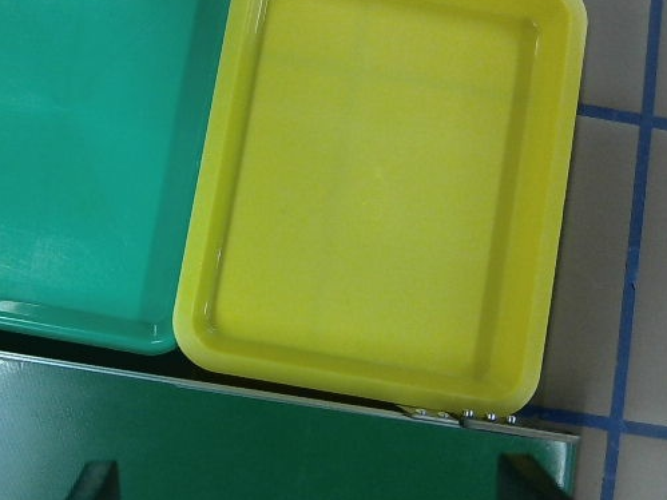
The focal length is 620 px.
Centering the claw on the green tray seen at (22, 203) means moving it 0.188 m left and 0.056 m up.
Relative to my fingers, the yellow tray seen at (372, 241) is on my right.
Measured from the camera, the green tray seen at (22, 203) is 0.462 m away.
Per the wrist feed, pointing the jaws at the yellow tray seen at (372, 241) needs a move up.
